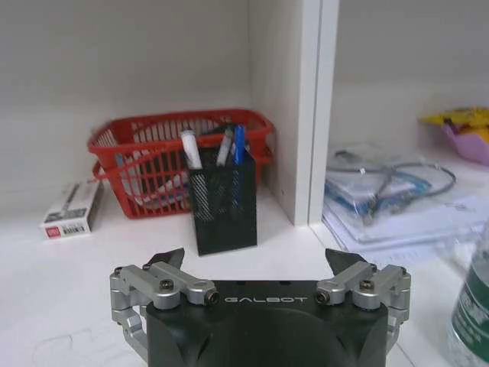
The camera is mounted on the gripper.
> From the camera, how far is the pen cup? Tell me briefly.
Around 0.326m.
> Would the pen cup make it through a 0.2m-wide passage? Yes or no?
yes
